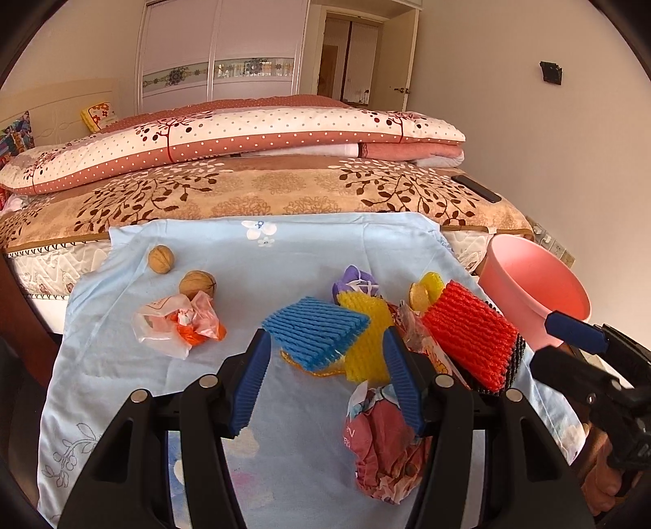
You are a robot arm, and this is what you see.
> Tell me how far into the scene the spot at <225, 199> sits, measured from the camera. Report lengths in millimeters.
403 mm.
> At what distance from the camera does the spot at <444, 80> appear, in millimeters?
1538 mm.
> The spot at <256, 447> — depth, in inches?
5.2 in.
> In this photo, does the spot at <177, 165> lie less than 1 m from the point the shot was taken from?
Yes.
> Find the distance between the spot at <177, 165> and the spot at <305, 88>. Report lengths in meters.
2.633 m.
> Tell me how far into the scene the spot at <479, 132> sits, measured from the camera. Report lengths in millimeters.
1372 mm.
